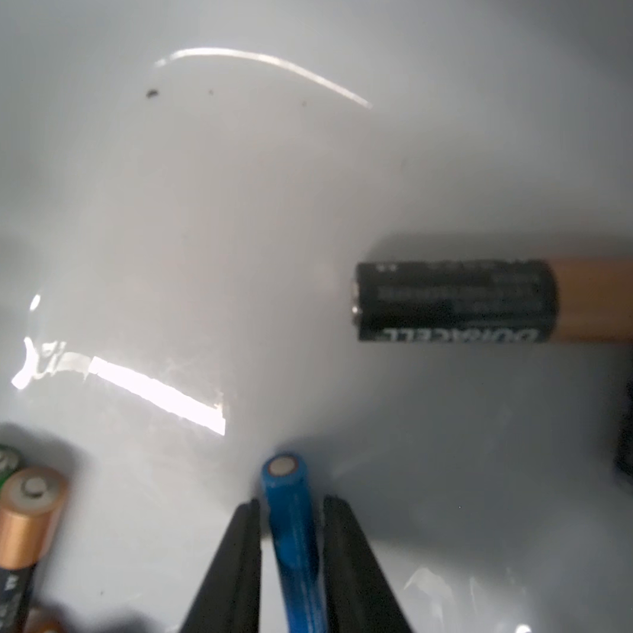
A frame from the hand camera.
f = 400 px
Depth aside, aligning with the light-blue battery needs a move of 0.1 cm to the right and 1.2 cm up.
